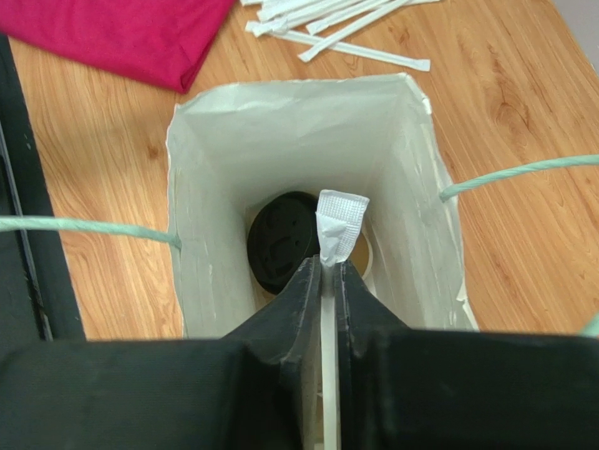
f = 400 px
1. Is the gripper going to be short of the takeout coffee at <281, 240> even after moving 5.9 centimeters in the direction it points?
Yes
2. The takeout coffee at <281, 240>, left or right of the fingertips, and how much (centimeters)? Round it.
3 centimeters to the left
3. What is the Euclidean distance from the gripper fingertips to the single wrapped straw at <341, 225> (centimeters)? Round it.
2 centimeters
